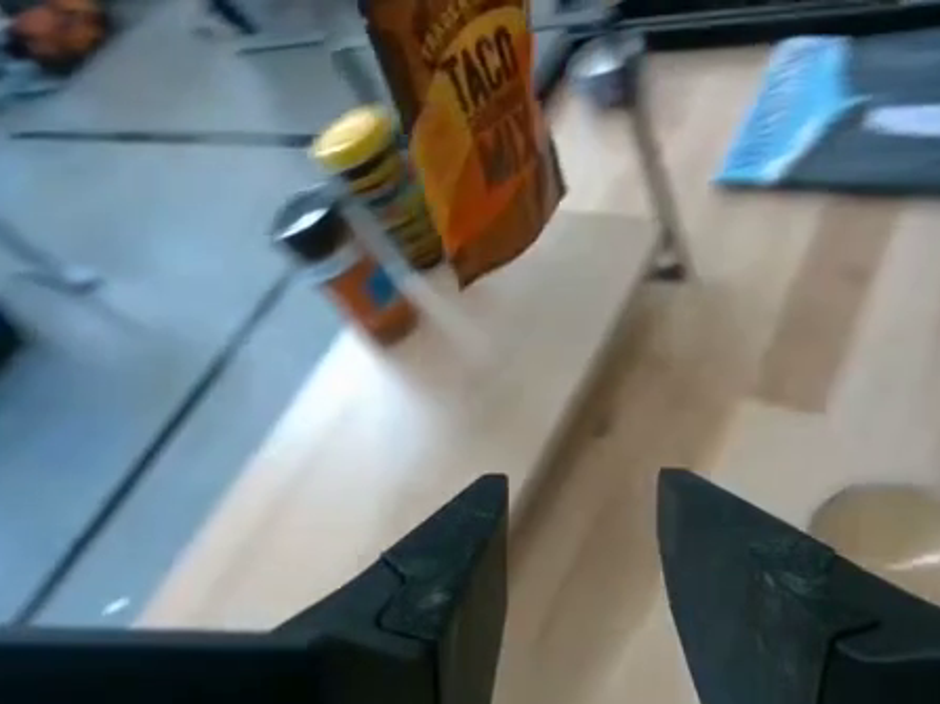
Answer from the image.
<question>If the lid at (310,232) had to be moved to sit on the centre marker, should it go left or right? Return JSON.</question>
<answer>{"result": "right"}</answer>
<question>Right or left: which direction should I push the lid to close its gap with the photo's centre line? Return JSON.</question>
<answer>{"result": "right"}</answer>
<question>In 'the lid is ___ the camera than the packet at (451,43)', which phrase, farther from or closer to, would make the sentence right? Return JSON.</question>
<answer>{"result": "farther from"}</answer>
<question>With y growing downward, would a filter keeping objects whose y is smaller than the y of the packet at (451,43) keep the lid? Return JSON.</question>
<answer>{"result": "no"}</answer>
<question>Suppose a haze effect is added that grows stronger toward the top of the picture; which of the packet at (451,43) or the lid looks hazier? Return JSON.</question>
<answer>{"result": "the packet"}</answer>
